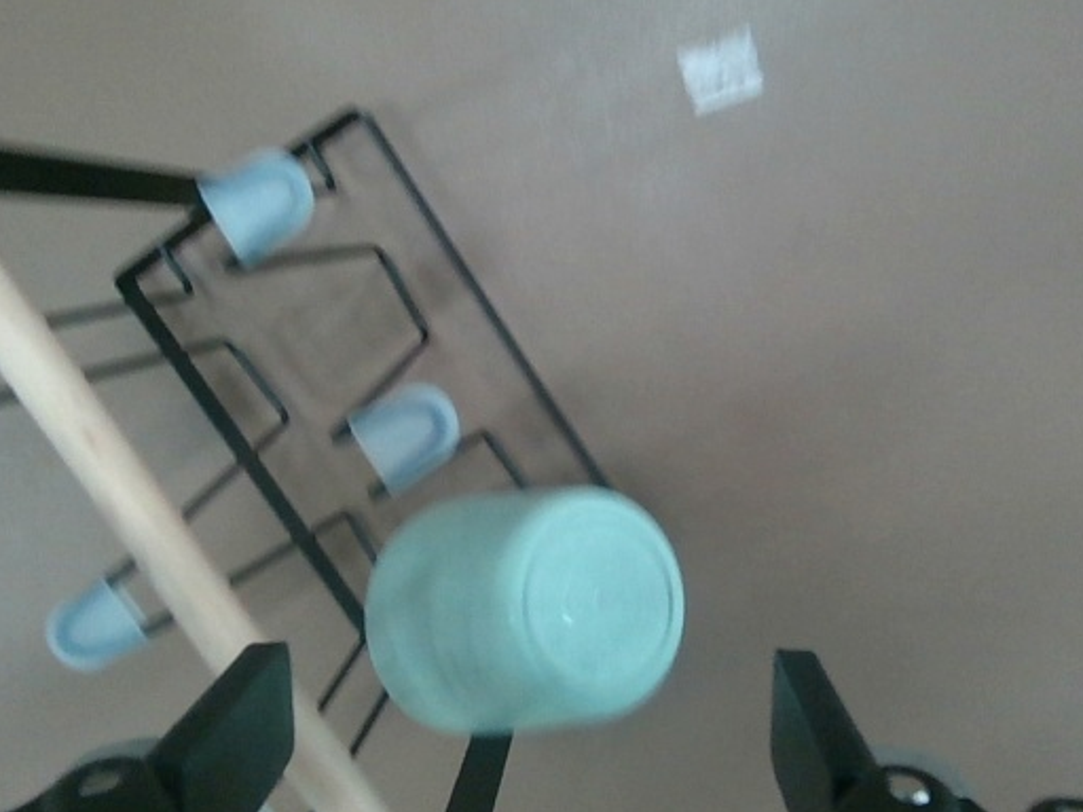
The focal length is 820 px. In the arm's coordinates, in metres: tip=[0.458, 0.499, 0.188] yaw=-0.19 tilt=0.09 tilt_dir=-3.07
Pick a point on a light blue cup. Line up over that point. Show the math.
Light blue cup: pixel (525, 610)
Where the gripper would land: (566, 572)
Gap right in the image ≈ -0.010 m
Gap up in the image ≈ -0.007 m
Image right, in the arm's axes = (cos(yaw), sin(yaw)) = (cos(-0.19), sin(-0.19)) = (0.982, -0.189)
Image up, in the arm's axes = (-sin(yaw), cos(yaw)) = (0.189, 0.982)
Move = gap right × image right + gap up × image up = -0.010 × (0.982, -0.189) + (-0.007) × (0.189, 0.982) = (-0.011, -0.005) m
New position = tip + move = (0.458, 0.499) + (-0.011, -0.005) = (0.447, 0.494) m
Distance to move = √((-0.011)² + (-0.005)²) = 0.012 m
Lined up already (within 0.02 m)? 0.012 < 0.02, so yes
